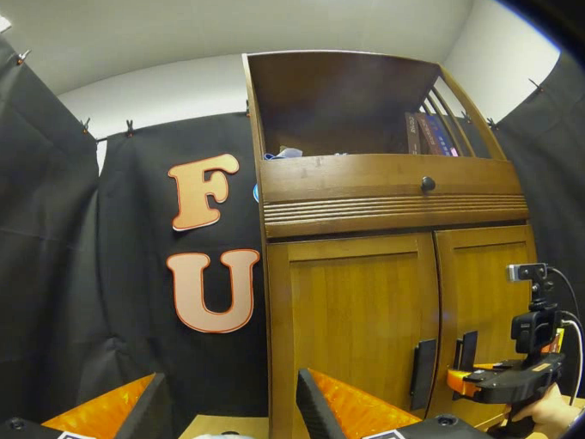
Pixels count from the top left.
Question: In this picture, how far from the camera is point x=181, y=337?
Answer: 80.9cm.

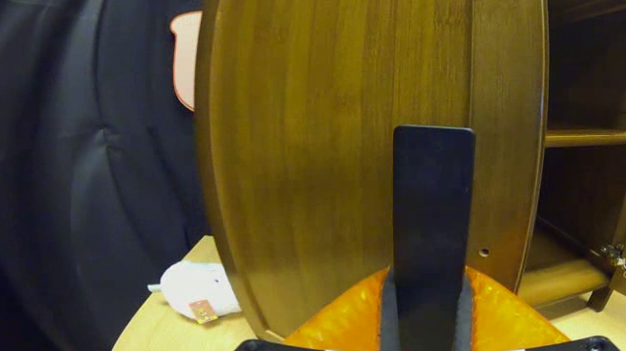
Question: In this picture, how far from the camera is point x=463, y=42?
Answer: 13.7cm.

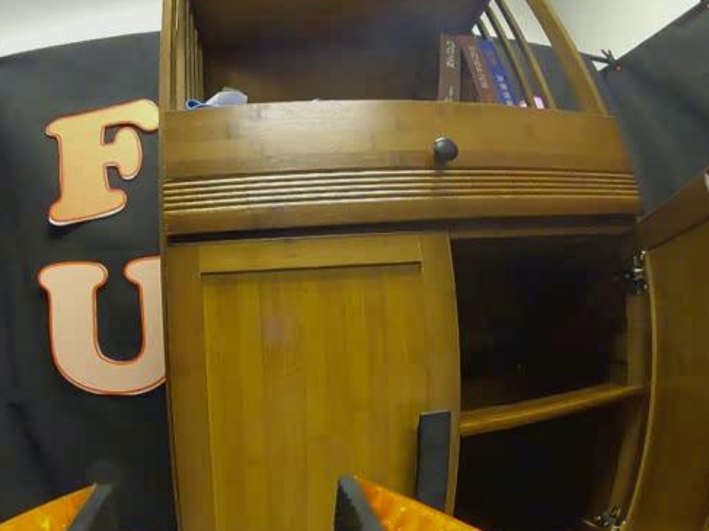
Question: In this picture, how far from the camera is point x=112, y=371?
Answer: 75.4cm.

